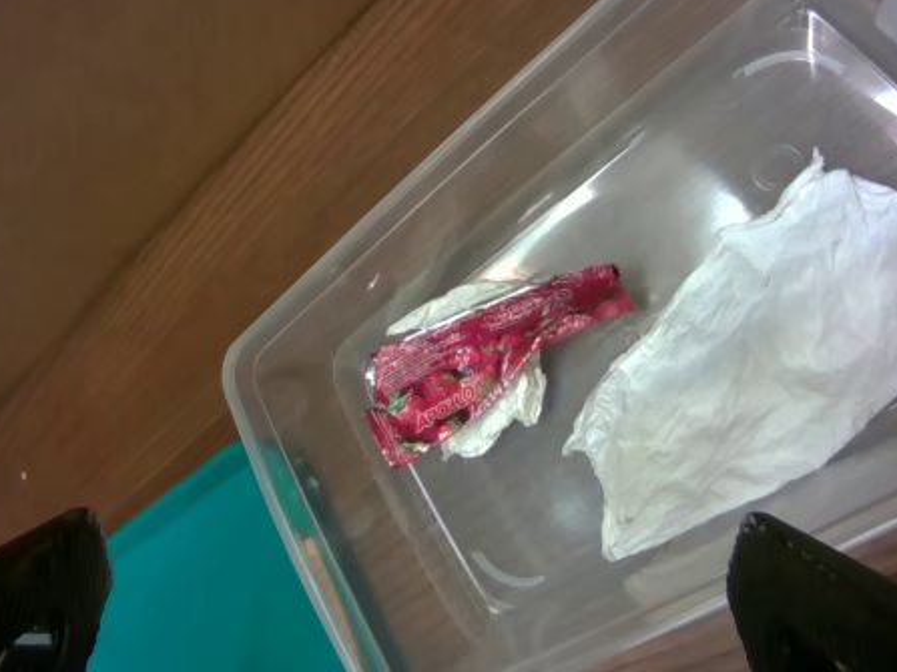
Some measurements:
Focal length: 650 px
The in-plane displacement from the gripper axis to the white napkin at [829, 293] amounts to 17 centimeters to the right and 3 centimeters down.
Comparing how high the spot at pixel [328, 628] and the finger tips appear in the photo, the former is lower.
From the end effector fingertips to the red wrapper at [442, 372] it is 22 centimeters.
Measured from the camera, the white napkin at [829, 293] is 26 centimeters away.
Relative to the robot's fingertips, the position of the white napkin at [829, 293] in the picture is higher.
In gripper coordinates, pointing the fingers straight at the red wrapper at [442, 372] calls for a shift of 1 centimeter to the right and 9 centimeters down.
